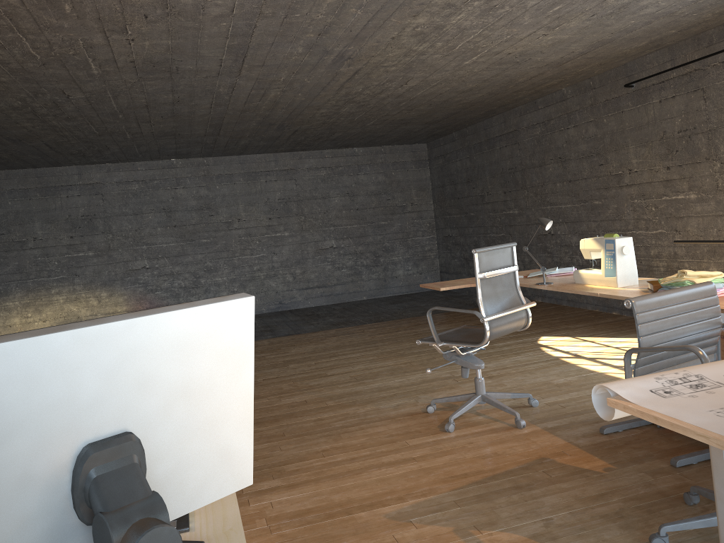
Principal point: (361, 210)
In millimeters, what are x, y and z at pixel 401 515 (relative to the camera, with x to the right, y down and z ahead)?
(165, 1257, 2578)

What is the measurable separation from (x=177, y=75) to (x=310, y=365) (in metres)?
2.72

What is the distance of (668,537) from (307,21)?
3240 millimetres

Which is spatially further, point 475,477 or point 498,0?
point 498,0

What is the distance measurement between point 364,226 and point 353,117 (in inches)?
132

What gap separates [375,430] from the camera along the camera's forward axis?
3.66 metres

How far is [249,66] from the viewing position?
4835 millimetres

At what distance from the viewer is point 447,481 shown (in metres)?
2.86

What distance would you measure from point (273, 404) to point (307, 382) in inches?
22.5

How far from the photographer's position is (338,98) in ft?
21.0

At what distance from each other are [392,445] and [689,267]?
3.59m

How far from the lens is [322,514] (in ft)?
8.71

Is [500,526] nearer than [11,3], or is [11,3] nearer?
[500,526]

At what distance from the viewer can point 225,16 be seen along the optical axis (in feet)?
12.1

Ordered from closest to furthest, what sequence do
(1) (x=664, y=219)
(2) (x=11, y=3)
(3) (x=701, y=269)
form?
(2) (x=11, y=3) → (3) (x=701, y=269) → (1) (x=664, y=219)

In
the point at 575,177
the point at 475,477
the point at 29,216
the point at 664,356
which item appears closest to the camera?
the point at 664,356

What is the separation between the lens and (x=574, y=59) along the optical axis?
572cm

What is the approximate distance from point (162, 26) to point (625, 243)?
2.95 metres

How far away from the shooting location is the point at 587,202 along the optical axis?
22.5ft

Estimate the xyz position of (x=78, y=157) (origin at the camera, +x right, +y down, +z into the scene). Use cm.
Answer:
(-392, -74, 864)

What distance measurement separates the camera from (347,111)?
7.18m

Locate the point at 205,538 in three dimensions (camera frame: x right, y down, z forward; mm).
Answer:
(-252, 527, 1004)

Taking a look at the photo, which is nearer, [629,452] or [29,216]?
[629,452]
